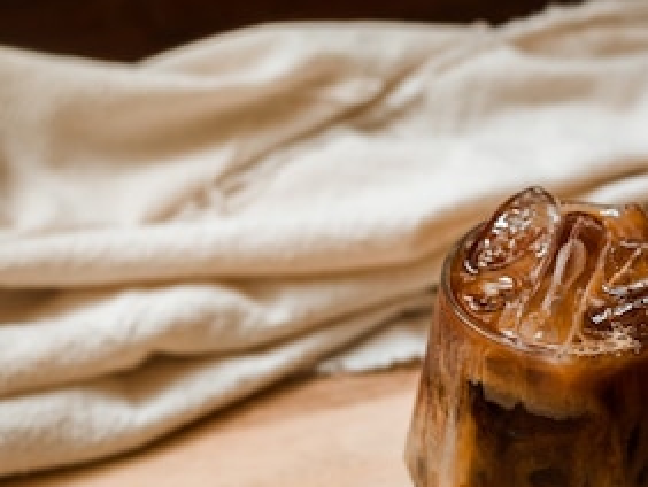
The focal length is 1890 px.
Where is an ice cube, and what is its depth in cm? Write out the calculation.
Position in the image: (564, 281)
Edge pixels: (538, 343), (589, 214)
Apparent size = √((589 - 538)² + (343 - 214)²) = 139 px
Physical size ≈ 3.8 cm
Distance from the camera = focal length · physical size / apparent size = 1890 · 3.8 / 139 = 51.7 cm
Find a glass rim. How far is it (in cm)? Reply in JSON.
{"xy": [573, 350], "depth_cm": 50.6}
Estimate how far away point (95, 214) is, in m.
0.671
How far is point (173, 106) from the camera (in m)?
0.693
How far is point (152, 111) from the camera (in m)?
0.691
